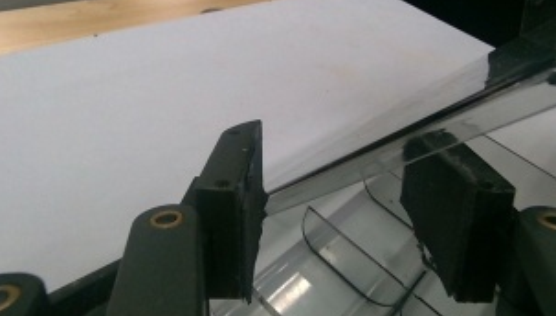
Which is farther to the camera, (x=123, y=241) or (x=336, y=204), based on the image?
(x=336, y=204)

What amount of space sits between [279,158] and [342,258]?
0.078 metres

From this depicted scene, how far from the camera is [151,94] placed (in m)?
0.279

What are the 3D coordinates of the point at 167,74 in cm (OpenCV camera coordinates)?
(-8.2, -6.3, 30.0)

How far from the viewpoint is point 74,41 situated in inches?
12.09

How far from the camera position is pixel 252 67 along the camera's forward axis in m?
0.333

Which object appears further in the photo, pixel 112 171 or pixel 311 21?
pixel 311 21

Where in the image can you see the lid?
(454, 103)

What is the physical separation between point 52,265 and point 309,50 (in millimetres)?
280

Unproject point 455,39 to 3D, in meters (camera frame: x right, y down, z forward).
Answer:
(0.220, -0.146, 0.479)

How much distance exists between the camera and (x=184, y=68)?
0.310 m

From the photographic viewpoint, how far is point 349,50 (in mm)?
394

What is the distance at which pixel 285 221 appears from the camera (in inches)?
8.58

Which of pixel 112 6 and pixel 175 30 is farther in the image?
pixel 112 6

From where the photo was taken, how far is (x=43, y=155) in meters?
0.221

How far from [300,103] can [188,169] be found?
11.2 centimetres

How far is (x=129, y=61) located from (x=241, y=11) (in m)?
0.152

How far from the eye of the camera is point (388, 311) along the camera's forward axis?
18.9 cm
